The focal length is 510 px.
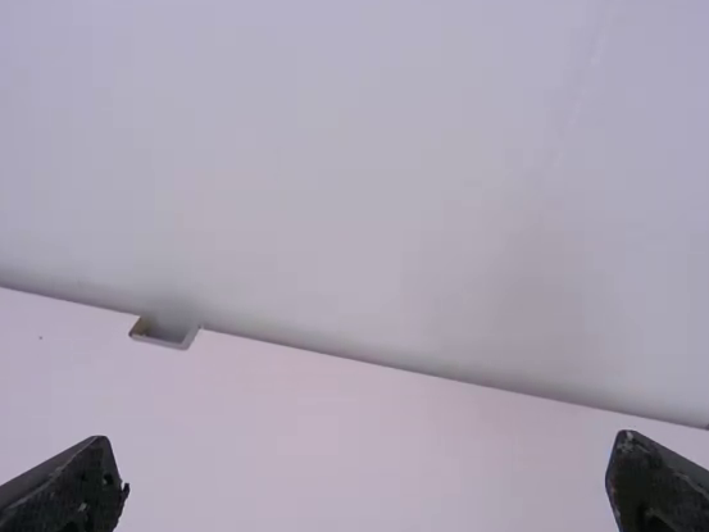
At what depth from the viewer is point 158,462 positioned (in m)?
0.41

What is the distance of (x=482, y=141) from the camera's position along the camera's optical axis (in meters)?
0.37

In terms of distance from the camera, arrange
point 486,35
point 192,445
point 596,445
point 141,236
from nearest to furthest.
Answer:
point 486,35
point 192,445
point 596,445
point 141,236

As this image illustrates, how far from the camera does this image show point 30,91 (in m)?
0.42

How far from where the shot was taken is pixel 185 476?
402mm

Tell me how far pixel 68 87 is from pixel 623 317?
1.667 ft

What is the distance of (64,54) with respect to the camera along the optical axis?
393 mm

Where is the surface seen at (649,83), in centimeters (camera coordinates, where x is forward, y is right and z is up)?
(32.7, 19.3, 11.9)

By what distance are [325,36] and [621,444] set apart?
12.94 inches

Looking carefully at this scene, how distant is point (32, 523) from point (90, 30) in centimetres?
40.3

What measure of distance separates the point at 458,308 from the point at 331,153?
18.6 centimetres

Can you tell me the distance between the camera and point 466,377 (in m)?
0.52

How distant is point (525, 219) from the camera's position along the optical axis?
401mm

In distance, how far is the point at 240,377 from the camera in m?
0.48

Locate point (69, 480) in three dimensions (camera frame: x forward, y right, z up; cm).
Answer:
(8.0, -4.6, -3.5)

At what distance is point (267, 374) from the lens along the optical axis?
1.591 ft

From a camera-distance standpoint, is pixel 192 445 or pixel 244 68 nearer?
pixel 244 68

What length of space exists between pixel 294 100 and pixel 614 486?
345 mm

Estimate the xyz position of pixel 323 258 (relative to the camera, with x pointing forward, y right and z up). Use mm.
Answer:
(464, -28, 7)

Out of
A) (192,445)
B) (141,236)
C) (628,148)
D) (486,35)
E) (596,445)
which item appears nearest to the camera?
(486,35)

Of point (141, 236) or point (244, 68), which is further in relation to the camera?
point (141, 236)

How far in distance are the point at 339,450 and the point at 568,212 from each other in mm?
273

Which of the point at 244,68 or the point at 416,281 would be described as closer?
the point at 244,68
